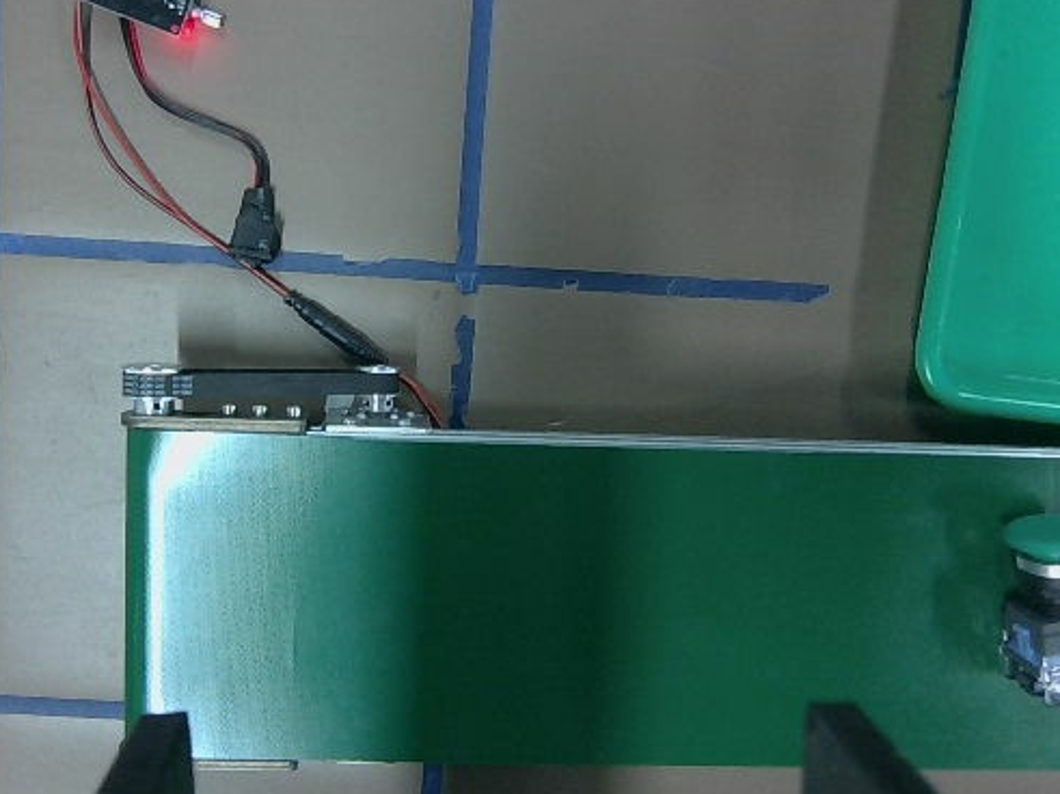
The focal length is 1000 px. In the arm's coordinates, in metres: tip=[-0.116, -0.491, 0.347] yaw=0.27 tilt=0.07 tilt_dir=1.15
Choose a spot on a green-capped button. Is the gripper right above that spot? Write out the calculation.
Green-capped button: at (1045, 538)
Going straight down, the gripper lands at: (419, 462)
Error right in the image ≈ 0.274 m
Error up in the image ≈ -0.040 m
Image right, in the arm's axes = (cos(yaw), sin(yaw)) = (cos(0.27), sin(0.27)) = (0.964, 0.267)
Image up, in the arm's axes = (-sin(yaw), cos(yaw)) = (-0.267, 0.964)
Move = error right × image right + error up × image up = 0.274 × (0.964, 0.267) + (-0.040) × (-0.267, 0.964) = (0.275, 0.035) m
Goal = tip + move = (-0.116, -0.491) + (0.275, 0.035) = (0.159, -0.456) m
Distance to move = √(0.275² + 0.035²) = 0.277 m
Lined up (within 0.02 m)? 0.277 ≥ 0.02, so no
